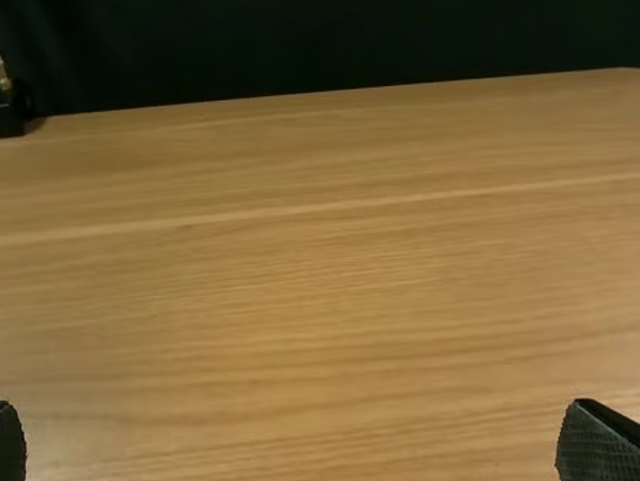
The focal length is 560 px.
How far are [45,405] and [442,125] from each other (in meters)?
0.417

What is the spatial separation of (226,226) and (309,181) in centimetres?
8.7

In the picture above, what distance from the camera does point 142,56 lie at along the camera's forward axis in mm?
669

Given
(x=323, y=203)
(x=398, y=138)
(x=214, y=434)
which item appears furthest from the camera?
(x=398, y=138)

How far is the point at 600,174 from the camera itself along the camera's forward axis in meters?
0.461

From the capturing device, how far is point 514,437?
26.4 centimetres

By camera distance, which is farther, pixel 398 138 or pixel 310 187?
pixel 398 138

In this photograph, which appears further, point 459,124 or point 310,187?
point 459,124

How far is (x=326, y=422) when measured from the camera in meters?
0.270

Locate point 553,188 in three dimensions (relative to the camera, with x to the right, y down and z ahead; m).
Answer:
(0.182, -0.041, 0.445)

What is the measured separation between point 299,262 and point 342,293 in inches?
1.63

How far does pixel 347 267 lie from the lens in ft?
1.202

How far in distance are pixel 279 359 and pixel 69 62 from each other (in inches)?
21.24

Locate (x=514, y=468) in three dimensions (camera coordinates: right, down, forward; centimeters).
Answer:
(8.5, 10.0, 25.1)

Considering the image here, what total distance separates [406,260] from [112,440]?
0.208 meters

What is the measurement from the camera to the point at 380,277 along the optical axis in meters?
0.358

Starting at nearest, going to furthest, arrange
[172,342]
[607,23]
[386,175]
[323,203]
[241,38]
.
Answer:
[172,342]
[323,203]
[386,175]
[241,38]
[607,23]

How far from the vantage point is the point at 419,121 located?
1.808ft

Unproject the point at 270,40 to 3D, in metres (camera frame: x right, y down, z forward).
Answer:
(-0.061, -0.246, 0.677)

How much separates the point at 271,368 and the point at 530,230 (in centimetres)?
21.3

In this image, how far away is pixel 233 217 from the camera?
41.7 centimetres

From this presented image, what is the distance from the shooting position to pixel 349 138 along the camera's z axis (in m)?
0.521

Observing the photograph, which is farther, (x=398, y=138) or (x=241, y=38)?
(x=241, y=38)
